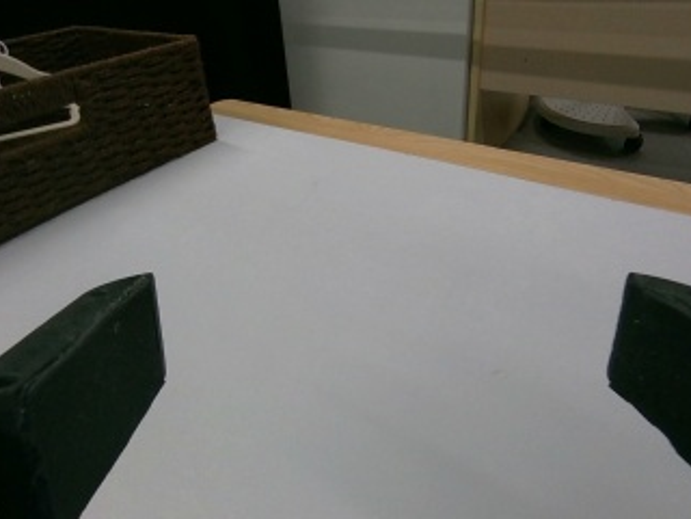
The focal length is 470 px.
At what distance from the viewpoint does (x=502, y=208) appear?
39.4cm

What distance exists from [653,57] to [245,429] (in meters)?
1.385

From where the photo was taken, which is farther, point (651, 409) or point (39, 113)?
point (39, 113)

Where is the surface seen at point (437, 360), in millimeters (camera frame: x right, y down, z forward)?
(53, 58, 273)

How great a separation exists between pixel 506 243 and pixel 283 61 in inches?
61.24

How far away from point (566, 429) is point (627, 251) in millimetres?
165

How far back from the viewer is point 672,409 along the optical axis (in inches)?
3.18

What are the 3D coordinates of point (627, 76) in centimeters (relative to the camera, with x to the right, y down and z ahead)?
(74.4, -48.3, 123.6)

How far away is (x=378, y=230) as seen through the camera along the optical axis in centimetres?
38.6

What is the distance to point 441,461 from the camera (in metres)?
0.223

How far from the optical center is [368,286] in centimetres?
33.1

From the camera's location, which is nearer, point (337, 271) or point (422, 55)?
point (337, 271)

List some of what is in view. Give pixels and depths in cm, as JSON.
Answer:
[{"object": "basket", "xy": [26, 139], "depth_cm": 40.6}]

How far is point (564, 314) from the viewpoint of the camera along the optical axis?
11.50 inches

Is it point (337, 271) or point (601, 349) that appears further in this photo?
point (337, 271)

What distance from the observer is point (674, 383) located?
8.0 cm

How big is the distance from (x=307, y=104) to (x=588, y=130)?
3.457 feet

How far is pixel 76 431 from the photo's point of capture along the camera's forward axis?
2.58 inches
